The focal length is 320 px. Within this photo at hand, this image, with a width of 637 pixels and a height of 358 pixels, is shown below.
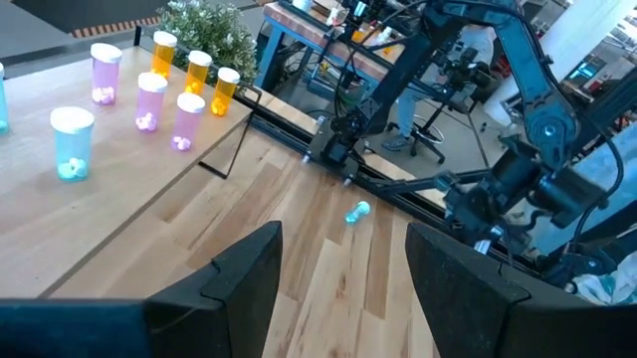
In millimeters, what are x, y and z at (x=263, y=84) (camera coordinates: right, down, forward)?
(-344, -586, 1933)

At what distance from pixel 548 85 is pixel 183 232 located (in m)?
0.567

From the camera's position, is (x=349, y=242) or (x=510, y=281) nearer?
(x=510, y=281)

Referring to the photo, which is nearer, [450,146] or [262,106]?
[262,106]

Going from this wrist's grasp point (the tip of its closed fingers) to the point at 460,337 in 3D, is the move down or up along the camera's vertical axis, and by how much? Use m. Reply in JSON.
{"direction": "down", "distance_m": 0.018}

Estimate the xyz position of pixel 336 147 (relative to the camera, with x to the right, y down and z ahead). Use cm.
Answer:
(3.6, -7.5, 71.6)

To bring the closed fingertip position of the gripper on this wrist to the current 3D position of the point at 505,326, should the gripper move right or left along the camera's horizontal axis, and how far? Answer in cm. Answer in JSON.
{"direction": "right", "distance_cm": 2.5}

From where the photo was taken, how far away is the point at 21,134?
285 millimetres

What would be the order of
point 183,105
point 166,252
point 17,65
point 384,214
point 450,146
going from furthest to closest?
point 450,146, point 17,65, point 384,214, point 166,252, point 183,105

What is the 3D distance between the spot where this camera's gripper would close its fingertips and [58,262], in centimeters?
23.2

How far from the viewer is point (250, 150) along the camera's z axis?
2.176ft

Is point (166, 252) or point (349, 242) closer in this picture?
point (166, 252)

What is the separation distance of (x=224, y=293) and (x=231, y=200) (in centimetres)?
50.0

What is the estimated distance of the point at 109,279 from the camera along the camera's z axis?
14.66 inches

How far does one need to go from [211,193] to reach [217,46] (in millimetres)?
248

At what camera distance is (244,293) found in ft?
0.215

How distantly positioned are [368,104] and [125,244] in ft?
1.623

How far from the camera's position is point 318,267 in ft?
1.715

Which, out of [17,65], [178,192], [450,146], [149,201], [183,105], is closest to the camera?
[149,201]

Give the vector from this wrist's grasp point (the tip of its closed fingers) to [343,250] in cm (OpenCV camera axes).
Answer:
(3.1, 10.3, 46.6)

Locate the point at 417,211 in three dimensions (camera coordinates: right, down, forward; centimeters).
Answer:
(22.6, 6.9, 75.1)

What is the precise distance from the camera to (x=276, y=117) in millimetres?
764

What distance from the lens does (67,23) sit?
2.167 meters

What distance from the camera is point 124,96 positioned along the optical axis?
1.251 ft

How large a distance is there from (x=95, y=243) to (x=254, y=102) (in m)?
0.563

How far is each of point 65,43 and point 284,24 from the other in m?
1.491

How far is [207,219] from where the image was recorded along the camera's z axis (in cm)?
49.5
